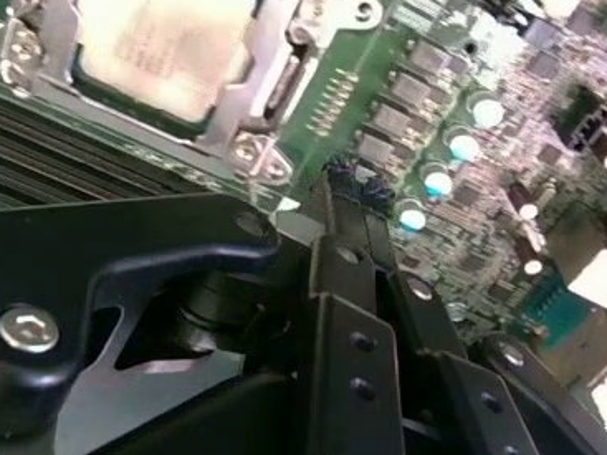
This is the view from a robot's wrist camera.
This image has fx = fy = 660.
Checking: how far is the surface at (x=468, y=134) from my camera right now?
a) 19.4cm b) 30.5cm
a

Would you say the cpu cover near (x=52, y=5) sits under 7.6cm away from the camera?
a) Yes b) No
b

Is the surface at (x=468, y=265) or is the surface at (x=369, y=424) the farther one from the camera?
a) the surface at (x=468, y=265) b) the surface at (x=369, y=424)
a

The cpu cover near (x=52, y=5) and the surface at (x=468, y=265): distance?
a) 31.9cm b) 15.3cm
b

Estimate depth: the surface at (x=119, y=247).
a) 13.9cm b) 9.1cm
b

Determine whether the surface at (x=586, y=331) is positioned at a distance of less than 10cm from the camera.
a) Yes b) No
b

